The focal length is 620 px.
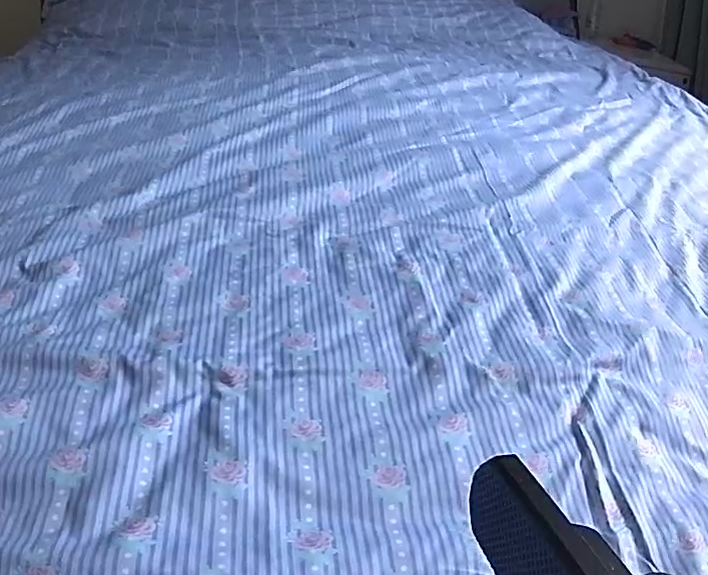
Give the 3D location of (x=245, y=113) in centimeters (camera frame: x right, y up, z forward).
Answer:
(-14.7, 24.7, 84.0)

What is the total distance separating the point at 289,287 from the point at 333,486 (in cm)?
20.2

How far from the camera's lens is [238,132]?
0.781m

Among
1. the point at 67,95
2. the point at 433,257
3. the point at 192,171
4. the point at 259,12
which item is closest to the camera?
the point at 433,257

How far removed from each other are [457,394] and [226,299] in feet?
0.665

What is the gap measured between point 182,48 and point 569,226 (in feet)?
3.119

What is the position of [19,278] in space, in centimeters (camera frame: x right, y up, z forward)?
(-29.5, 0.8, 49.1)

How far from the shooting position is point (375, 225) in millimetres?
613

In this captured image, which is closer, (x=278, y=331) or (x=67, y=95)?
(x=278, y=331)

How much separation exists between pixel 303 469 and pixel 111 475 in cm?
12.1

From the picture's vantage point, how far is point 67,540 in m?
0.306

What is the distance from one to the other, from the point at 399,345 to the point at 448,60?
925 mm

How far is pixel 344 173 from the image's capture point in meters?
0.681

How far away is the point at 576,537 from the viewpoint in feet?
0.285

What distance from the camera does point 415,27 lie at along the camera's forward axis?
4.904 ft

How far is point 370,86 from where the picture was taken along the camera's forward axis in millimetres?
987

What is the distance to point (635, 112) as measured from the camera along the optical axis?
43.94 inches

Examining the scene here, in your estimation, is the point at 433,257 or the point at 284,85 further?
the point at 284,85

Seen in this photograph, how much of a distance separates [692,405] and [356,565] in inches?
12.57

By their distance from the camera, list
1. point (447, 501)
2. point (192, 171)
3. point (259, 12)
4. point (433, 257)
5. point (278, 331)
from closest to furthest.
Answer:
1. point (447, 501)
2. point (278, 331)
3. point (433, 257)
4. point (192, 171)
5. point (259, 12)

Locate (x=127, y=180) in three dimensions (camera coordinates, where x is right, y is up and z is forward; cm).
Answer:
(-25.1, 12.2, 65.2)

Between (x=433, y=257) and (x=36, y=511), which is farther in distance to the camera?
(x=433, y=257)

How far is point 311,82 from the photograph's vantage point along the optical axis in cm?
98.2
